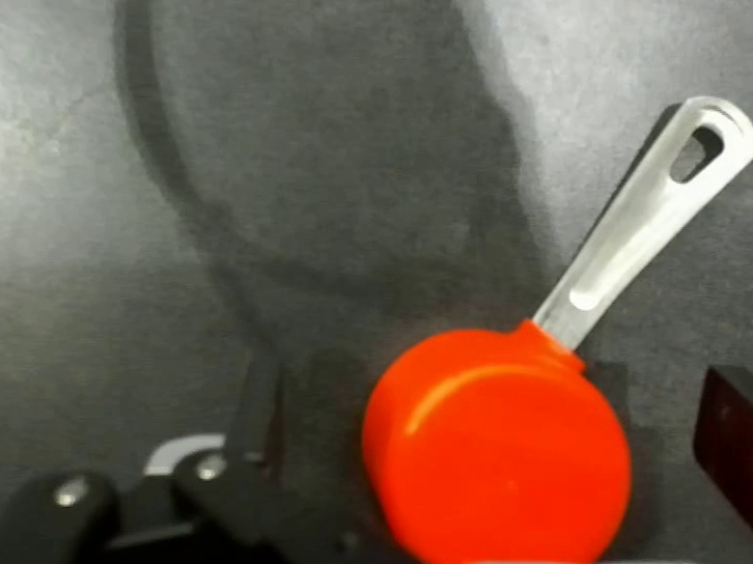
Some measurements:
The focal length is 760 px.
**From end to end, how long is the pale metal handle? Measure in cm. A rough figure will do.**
Approx. 7 cm.

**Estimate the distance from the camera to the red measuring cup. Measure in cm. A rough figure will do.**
Approx. 15 cm.

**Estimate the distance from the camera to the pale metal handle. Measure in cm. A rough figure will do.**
Approx. 18 cm.

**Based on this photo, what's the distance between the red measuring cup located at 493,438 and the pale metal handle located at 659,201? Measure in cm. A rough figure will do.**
Approx. 8 cm.

